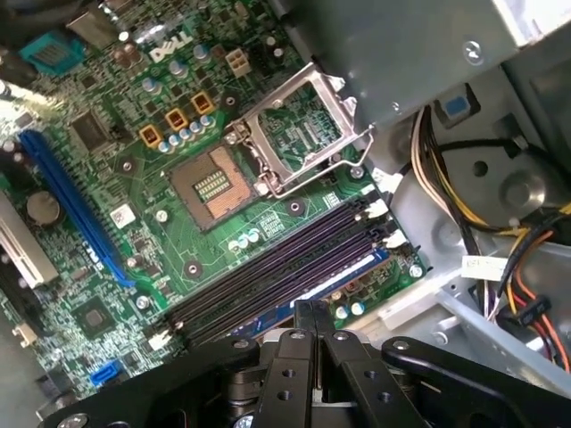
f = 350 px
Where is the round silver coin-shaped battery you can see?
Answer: It is on the green circuit board, next to the long blue slot.
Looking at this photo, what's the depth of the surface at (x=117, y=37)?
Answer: From where the picture was taken, the surface at (x=117, y=37) is about 0.207 m away.
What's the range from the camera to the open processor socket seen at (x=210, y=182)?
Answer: From the lens, the open processor socket seen at (x=210, y=182) is about 0.215 m away.
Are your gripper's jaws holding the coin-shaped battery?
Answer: No, they aren't.
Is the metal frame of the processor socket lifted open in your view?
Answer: Yes, it's raised.
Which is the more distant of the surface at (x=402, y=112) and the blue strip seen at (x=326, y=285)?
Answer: Comparing the blue strip seen at (x=326, y=285) and the surface at (x=402, y=112), the more distant object is the blue strip seen at (x=326, y=285).
